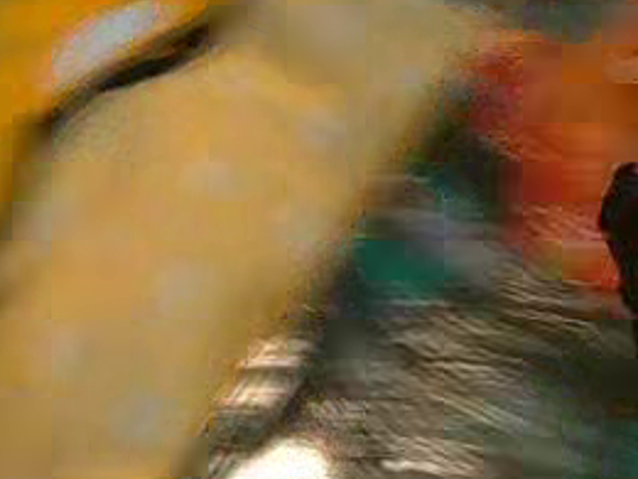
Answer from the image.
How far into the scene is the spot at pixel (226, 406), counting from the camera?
0.187 m
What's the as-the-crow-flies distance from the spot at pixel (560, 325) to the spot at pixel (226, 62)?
0.089 m
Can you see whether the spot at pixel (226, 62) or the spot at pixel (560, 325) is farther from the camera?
The spot at pixel (226, 62)
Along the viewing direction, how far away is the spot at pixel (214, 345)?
0.193 m
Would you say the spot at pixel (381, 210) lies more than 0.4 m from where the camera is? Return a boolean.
False
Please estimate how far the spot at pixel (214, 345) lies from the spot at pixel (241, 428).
0.017 m
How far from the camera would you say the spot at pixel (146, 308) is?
0.197 m
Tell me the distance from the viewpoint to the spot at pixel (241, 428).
0.185 m
